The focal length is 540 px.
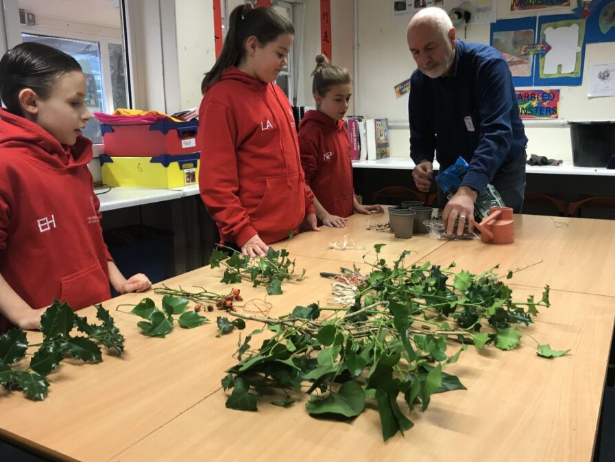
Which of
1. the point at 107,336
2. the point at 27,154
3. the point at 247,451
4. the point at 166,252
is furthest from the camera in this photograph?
the point at 166,252

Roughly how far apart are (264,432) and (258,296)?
1.96 feet

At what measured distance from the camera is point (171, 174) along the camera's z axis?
9.23ft

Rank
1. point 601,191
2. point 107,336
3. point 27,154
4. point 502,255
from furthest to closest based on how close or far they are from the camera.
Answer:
point 601,191
point 502,255
point 27,154
point 107,336

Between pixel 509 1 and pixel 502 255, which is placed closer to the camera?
pixel 502 255

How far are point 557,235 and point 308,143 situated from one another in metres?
1.17

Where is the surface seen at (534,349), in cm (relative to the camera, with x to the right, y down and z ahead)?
(42, 22, 101)

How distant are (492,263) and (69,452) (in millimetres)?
1253

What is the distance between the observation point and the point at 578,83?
393cm

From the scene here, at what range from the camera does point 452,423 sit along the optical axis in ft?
2.51

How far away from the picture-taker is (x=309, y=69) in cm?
471

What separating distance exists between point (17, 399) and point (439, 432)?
649 mm

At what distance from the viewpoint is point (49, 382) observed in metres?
0.91

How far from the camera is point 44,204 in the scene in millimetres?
1374

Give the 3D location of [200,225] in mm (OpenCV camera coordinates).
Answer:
(-683, -35, 3486)

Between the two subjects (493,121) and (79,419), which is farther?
(493,121)

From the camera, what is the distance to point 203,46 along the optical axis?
11.2 feet

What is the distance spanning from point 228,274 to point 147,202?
1220 mm

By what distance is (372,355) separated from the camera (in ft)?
2.91

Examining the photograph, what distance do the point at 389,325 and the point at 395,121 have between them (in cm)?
392

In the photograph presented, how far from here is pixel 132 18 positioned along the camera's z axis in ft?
10.9

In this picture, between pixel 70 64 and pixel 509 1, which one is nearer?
pixel 70 64

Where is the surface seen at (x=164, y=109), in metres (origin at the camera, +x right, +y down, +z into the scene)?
(-0.88, -0.75, 3.37)
